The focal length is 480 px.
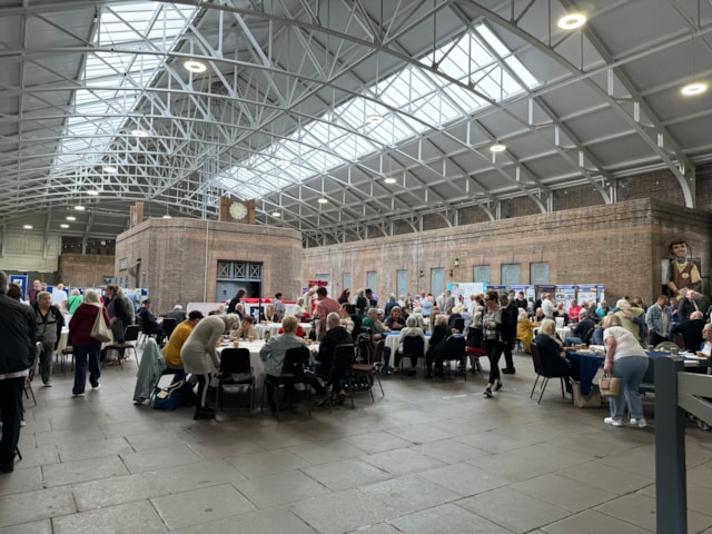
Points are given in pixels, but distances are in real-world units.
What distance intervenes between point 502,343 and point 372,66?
13209 millimetres

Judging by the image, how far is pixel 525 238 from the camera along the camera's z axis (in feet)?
62.9

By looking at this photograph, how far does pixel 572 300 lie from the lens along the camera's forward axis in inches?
618

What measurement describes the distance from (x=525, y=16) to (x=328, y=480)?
528 inches

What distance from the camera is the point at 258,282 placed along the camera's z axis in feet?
66.1

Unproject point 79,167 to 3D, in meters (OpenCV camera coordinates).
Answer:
(-16.07, -5.79, 27.81)

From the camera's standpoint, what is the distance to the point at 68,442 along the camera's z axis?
15.1 feet

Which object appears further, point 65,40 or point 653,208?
point 653,208

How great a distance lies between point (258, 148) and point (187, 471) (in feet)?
74.9

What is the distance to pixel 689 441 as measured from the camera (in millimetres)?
5004

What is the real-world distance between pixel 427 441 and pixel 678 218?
613 inches

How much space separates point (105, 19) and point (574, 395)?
50.3 ft

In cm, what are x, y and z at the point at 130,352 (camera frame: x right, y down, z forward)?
(-537, 203, 1140)

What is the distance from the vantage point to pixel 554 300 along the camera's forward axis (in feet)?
56.2

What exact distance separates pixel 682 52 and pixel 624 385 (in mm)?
11320

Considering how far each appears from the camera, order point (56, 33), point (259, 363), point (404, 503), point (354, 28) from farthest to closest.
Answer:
point (354, 28), point (56, 33), point (259, 363), point (404, 503)

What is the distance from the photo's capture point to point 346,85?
1866 cm

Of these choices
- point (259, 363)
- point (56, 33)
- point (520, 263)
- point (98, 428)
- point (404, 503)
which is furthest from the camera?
point (520, 263)

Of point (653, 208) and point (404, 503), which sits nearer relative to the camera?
point (404, 503)

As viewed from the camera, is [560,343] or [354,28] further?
[354,28]

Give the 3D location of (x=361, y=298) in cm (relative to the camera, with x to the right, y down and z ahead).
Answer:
(10, 65, 986)

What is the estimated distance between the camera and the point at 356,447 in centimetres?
459

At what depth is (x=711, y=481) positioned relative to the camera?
12.8 feet
